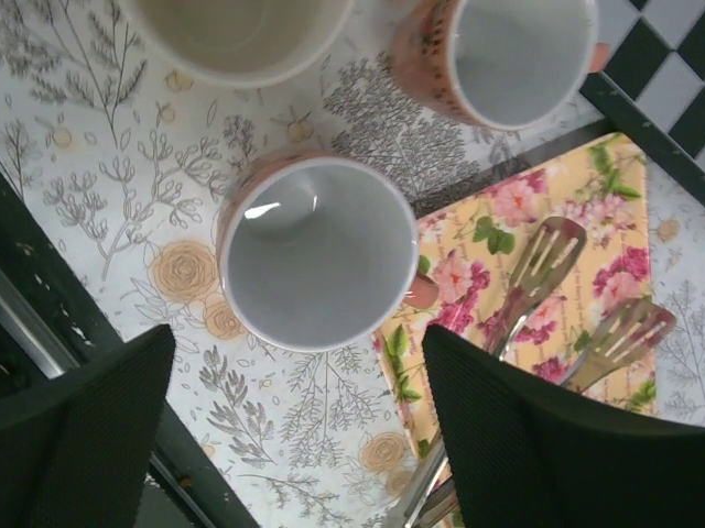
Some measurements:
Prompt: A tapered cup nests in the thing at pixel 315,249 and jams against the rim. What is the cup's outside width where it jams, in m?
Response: 0.072 m

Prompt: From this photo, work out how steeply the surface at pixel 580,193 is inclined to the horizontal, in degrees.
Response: 3°

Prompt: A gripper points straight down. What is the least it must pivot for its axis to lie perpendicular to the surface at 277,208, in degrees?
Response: 5°

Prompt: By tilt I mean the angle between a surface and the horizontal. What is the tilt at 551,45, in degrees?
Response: 74°

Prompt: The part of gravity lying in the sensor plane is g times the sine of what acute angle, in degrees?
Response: 28°

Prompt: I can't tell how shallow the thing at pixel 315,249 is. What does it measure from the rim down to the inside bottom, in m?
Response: 0.104 m

